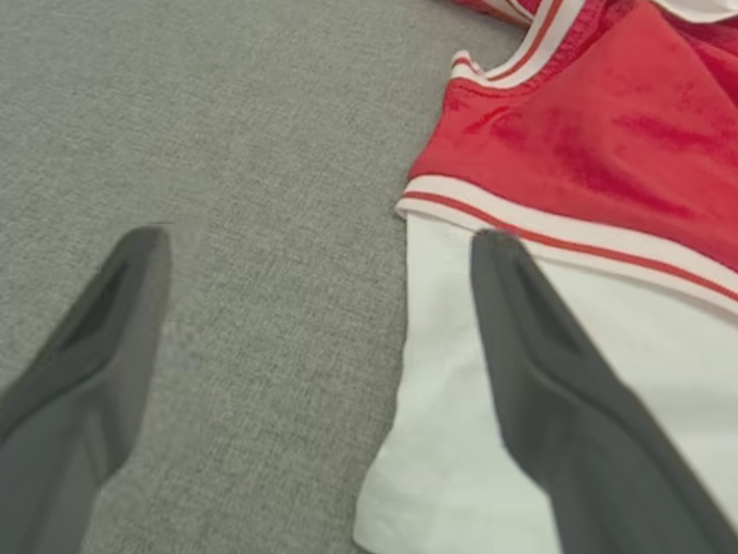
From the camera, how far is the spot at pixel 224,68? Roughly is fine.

29 cm

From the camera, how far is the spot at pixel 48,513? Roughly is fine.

7 cm

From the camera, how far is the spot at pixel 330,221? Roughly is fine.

24 cm

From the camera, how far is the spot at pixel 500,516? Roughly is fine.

18 cm

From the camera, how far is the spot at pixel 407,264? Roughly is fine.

23 cm

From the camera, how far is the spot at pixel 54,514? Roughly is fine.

7 cm

